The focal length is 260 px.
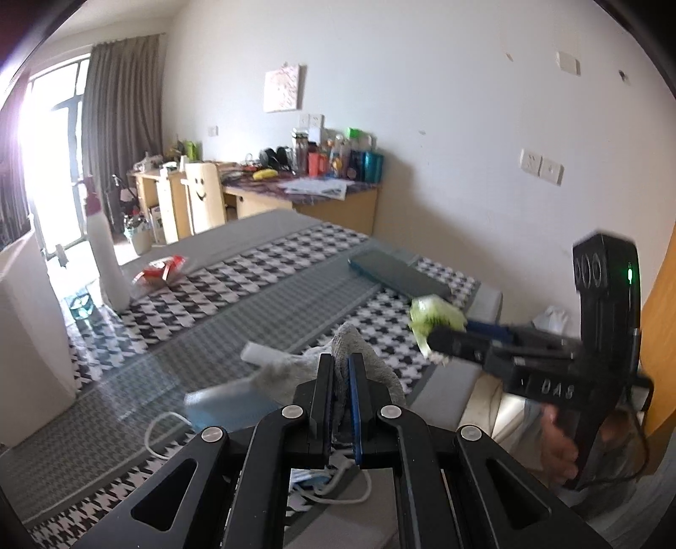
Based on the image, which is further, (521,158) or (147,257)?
(521,158)

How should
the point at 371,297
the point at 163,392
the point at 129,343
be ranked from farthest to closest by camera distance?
the point at 371,297 > the point at 129,343 > the point at 163,392

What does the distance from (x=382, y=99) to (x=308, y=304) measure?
1082mm

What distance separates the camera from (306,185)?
918mm

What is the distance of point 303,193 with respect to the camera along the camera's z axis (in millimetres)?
805

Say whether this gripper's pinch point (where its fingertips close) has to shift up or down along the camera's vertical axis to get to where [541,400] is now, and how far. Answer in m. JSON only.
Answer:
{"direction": "down", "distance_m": 0.018}

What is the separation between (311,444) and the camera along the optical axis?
0.068m

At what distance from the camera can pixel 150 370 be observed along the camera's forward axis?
20.9cm

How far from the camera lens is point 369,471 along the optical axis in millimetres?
162

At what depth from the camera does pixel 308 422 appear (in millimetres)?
76

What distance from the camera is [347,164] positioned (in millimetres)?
1080

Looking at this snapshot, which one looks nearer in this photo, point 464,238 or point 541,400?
point 541,400

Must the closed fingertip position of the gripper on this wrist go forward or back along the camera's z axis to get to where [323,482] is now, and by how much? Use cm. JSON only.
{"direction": "forward", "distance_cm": 2.2}

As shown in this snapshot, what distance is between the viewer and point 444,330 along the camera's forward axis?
157mm

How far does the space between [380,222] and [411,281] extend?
35.72 inches

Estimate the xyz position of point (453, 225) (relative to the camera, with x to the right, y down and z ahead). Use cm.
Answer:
(48.4, -29.4, 100.6)

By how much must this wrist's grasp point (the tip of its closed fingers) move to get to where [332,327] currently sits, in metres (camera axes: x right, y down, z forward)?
(-0.008, 0.003, 0.167)

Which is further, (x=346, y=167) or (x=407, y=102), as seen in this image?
(x=346, y=167)

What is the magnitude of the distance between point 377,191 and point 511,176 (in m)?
0.609

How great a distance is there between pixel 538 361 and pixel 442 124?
1.069 m

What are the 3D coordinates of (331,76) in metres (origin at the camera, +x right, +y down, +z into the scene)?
(-0.043, -1.096, 0.969)

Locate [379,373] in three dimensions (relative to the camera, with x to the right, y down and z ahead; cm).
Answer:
(2.0, 4.1, 12.8)

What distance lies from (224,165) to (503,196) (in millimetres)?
1763

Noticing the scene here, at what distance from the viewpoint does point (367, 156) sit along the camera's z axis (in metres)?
1.025

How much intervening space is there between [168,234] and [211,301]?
183.1 centimetres

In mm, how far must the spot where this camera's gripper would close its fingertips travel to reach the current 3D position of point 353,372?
30

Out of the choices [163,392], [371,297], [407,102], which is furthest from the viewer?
[407,102]
